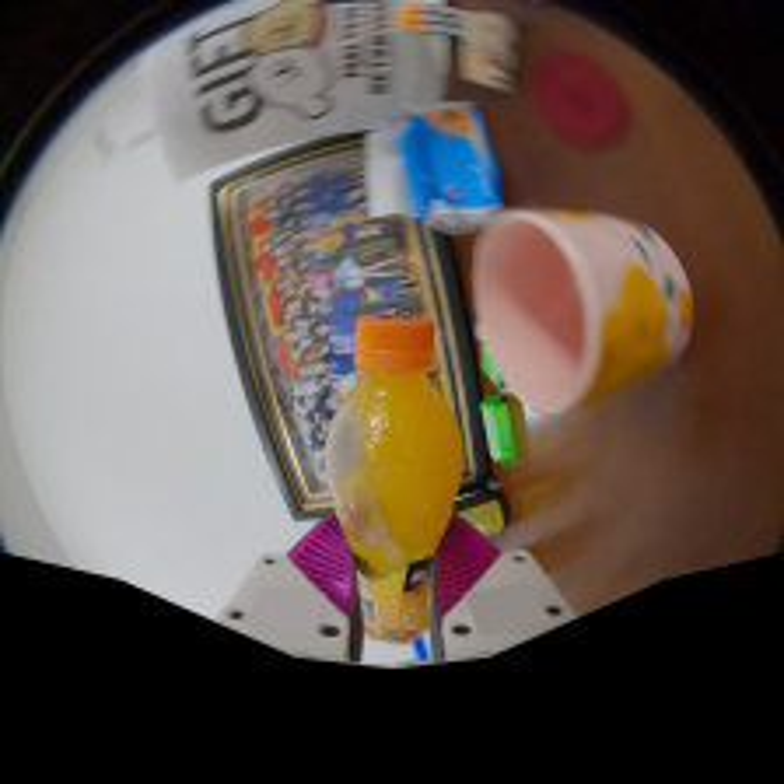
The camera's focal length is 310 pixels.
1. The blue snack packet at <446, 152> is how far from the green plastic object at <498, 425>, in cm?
Roughly 32.1 centimetres.
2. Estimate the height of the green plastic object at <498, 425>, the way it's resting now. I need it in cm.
I'd say 2.6 centimetres.
